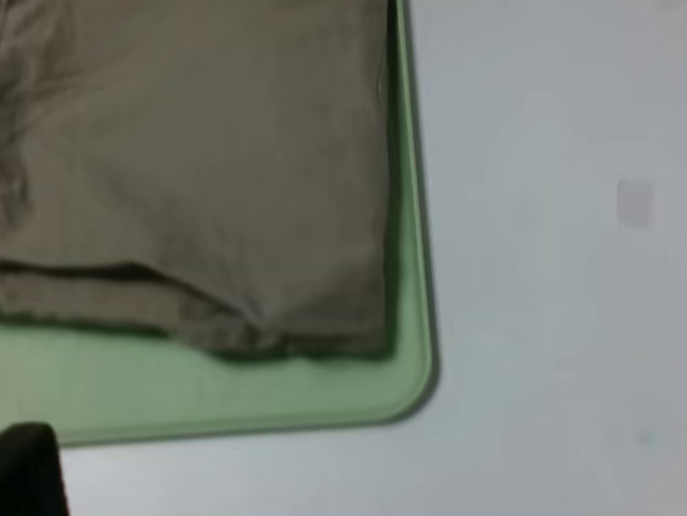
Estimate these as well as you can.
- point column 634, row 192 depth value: 20 in
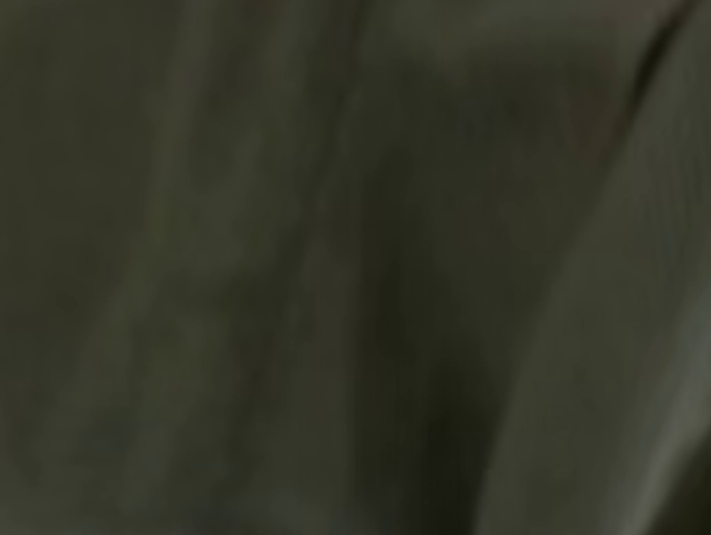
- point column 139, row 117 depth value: 4 in
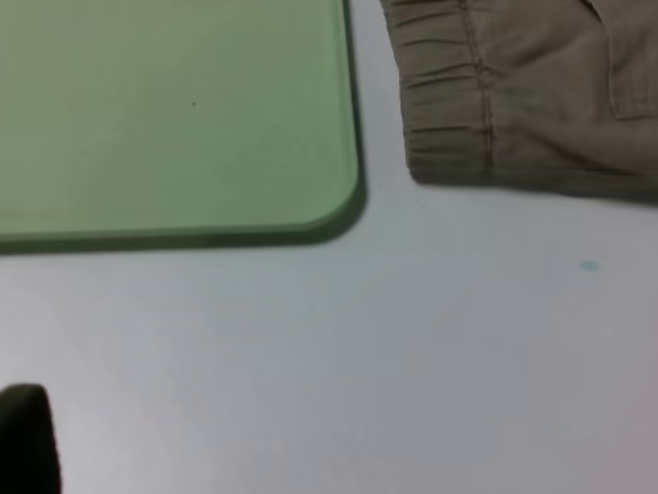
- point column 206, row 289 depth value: 16 in
